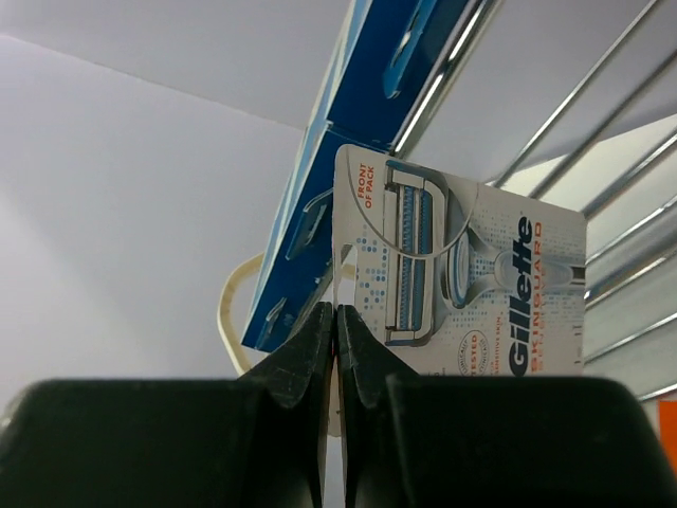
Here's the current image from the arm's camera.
Query: Of the blue boxes seen at [360, 128] and the spot at pixel [475, 116], which has the smaller depth?
Result: The blue boxes seen at [360, 128]
Query: If I'm looking through this camera, how far away is the spot at pixel [189, 357]?
Result: About 0.737m
Query: Which one is more in the foreground, the spot at pixel [308, 287] or the spot at pixel [542, 71]?
Result: The spot at pixel [308, 287]
Query: From the camera, how far is the spot at pixel [22, 74]?
Result: About 0.709m
Query: how far away is the spot at pixel [22, 74] from the blue boxes seen at [360, 128]
Result: About 0.797m
Query: the depth at the spot at pixel [143, 72]?
Result: About 0.761m
Query: Estimate depth: the spot at pixel [114, 132].
Result: About 0.734m
